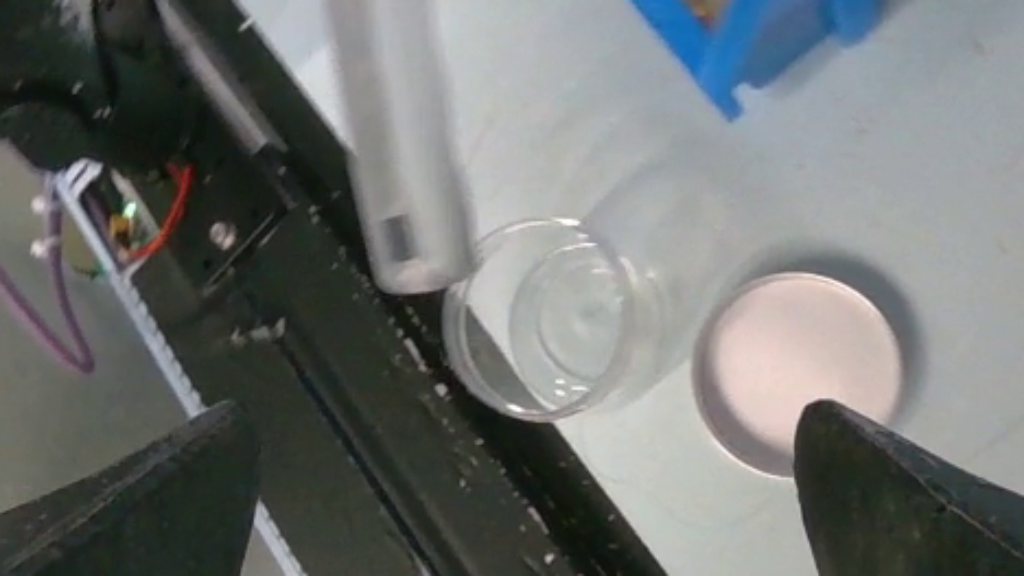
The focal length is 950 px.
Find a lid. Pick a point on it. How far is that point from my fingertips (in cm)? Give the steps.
Where the fingertips would meet: at (521, 419), depth ~ 14.9 cm
Lid: at (799, 342), depth ~ 39.9 cm
Forward = object depth - fingertip depth = 39.9 - 14.9 = 25.0 cm
Right of the fingertips ~ 11.6 cm
Down from the fingertips ~ -0.2 cm
Total distance = sqrt(forward**2 + right**2 + down**2) = sqrt(25.0**2 + 11.6**2 + (-0.2)**2) = 27.6 cm
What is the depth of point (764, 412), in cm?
40.2
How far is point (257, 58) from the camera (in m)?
0.542
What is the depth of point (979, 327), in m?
0.375
